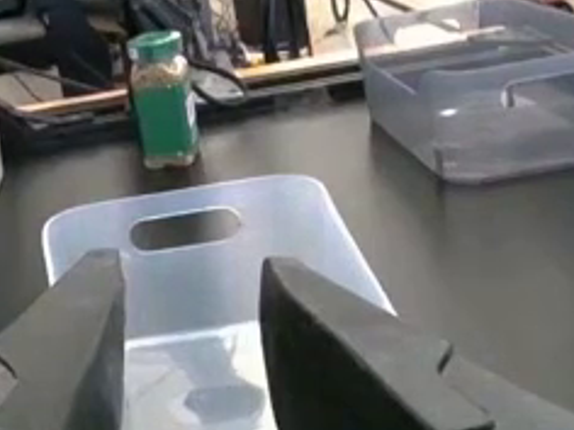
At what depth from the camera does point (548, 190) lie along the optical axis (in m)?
0.55

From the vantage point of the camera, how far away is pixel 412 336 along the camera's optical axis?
8.5 cm

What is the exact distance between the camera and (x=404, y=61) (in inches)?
27.74

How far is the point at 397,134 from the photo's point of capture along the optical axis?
649 millimetres

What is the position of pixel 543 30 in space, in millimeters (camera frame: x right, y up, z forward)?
(196, 147, 666)

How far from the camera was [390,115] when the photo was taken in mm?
647

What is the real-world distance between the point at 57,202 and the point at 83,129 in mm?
158

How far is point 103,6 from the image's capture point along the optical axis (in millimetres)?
704

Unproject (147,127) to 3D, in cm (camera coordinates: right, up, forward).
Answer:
(-11.8, 7.3, 65.5)

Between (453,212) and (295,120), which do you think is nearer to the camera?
(453,212)

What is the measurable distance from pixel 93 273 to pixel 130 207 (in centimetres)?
30.9

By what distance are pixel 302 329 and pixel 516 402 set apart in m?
0.03

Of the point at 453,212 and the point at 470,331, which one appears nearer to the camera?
the point at 470,331

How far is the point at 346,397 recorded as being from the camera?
0.08 meters

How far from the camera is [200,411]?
372mm

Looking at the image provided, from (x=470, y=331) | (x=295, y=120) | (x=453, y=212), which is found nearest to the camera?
(x=470, y=331)

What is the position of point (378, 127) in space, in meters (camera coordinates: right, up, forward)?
(0.071, 0.074, 0.685)

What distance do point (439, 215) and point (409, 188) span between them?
0.154 ft

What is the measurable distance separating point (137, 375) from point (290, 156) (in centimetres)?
29.1

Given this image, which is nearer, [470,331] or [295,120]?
[470,331]

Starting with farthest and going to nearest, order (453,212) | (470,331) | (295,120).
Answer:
1. (295,120)
2. (453,212)
3. (470,331)

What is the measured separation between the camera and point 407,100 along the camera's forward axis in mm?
599

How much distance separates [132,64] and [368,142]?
8.03 inches
